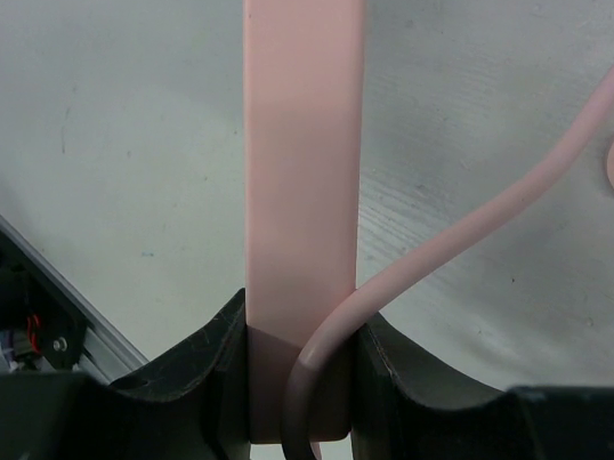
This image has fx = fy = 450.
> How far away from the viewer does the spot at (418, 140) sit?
0.224 metres.
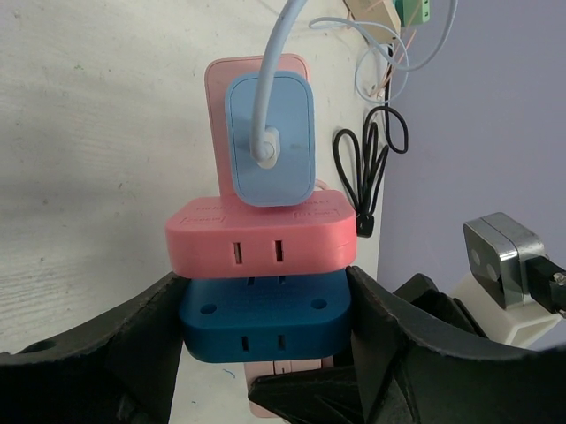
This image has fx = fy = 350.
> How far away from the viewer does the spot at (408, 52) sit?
0.701 metres.
